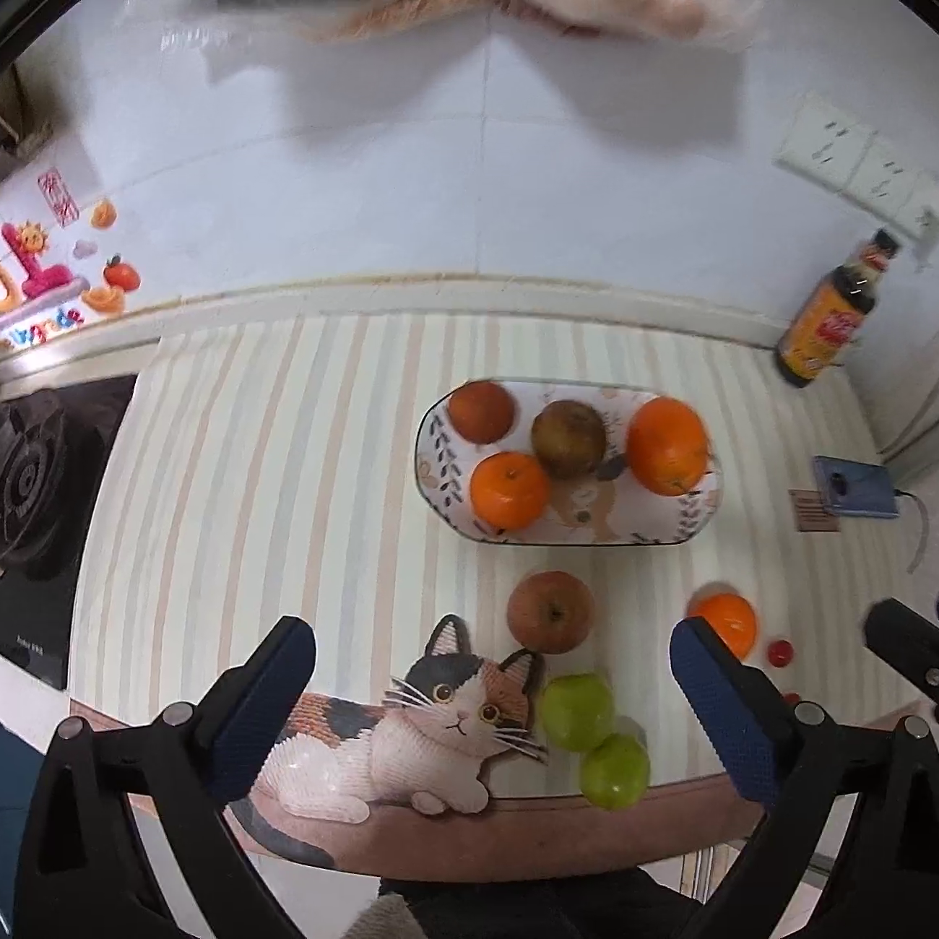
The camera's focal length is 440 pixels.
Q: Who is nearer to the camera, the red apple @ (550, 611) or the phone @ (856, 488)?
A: The red apple is in front.
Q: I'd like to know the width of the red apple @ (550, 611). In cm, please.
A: Something like 6.3 centimetres.
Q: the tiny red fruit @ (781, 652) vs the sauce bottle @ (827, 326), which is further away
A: That's the sauce bottle.
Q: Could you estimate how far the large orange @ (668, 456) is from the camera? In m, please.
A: Looks like 0.331 metres.
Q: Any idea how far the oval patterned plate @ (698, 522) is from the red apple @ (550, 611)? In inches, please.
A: My estimate is 6.5 inches.
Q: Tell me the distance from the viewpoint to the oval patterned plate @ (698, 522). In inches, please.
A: The oval patterned plate @ (698, 522) sits about 14.1 inches away.
